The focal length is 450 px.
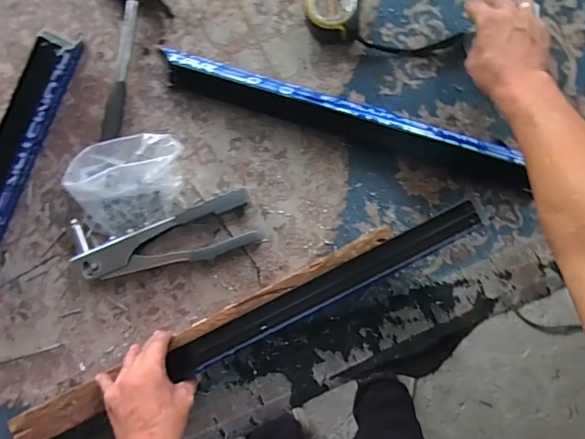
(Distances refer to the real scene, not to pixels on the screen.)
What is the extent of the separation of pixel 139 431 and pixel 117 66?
1.524ft

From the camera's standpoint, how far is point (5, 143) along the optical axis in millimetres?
600

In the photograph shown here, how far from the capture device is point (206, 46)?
632 mm

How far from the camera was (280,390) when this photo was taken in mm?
593

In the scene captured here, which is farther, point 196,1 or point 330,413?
point 330,413

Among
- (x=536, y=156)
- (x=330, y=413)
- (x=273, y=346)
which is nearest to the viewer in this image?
(x=536, y=156)

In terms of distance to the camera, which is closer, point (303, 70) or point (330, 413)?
point (303, 70)

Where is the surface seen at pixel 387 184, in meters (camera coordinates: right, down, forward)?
(0.127, -0.045, 0.598)

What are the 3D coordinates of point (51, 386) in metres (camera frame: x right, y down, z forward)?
(-0.332, 0.232, 0.630)

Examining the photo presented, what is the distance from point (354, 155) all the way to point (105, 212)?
0.340 metres

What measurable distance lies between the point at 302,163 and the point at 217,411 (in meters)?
0.352

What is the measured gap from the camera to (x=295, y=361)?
59.5 centimetres

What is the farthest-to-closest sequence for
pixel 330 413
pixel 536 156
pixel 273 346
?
pixel 330 413 > pixel 273 346 > pixel 536 156

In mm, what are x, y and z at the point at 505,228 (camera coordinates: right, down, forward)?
(278, 13, 574)

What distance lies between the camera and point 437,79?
598mm

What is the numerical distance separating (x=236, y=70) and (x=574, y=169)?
420mm

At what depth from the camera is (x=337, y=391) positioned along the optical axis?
128.4 cm

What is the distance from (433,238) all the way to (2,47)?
2.079 feet

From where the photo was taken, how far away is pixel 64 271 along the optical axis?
0.639 meters

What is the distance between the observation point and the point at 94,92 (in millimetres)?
650

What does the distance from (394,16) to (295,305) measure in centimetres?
39.8

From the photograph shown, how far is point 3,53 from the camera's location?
66.1 centimetres

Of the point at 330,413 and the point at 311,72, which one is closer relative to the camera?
the point at 311,72
